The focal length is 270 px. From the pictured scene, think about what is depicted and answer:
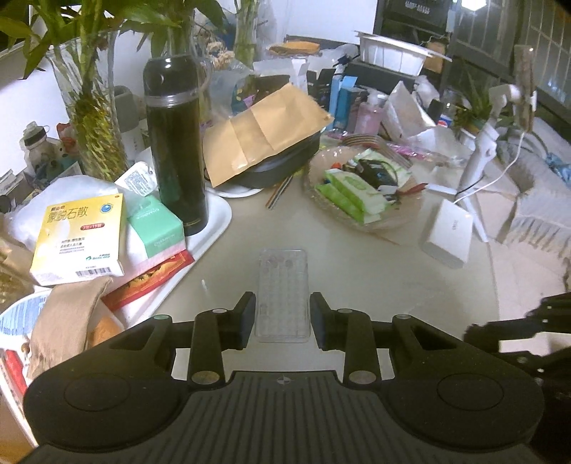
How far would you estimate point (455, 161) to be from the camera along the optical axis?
562mm

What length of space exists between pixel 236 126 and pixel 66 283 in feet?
1.05

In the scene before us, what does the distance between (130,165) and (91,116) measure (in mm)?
108

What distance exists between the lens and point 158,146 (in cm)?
27.0

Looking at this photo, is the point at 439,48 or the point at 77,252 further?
the point at 439,48

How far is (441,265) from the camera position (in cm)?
36.5

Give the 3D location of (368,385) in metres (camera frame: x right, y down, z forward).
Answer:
(0.020, 0.035, 0.055)

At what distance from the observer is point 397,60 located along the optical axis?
595 millimetres

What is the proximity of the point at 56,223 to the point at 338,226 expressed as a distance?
0.39 m

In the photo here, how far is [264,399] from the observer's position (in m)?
0.05

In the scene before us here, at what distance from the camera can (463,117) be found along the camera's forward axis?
113.6 centimetres

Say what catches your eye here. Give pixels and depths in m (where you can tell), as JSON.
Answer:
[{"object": "clear plastic tray", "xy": [282, 293]}, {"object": "table", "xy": [357, 271], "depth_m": 0.348}]

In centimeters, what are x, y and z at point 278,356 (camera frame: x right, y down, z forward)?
(-0.5, 12.4, 26.0)

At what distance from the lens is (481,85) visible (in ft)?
3.59

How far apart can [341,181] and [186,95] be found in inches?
10.32

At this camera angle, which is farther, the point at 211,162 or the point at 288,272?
the point at 211,162

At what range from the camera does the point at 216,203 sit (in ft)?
1.31

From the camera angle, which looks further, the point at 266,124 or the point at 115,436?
the point at 266,124
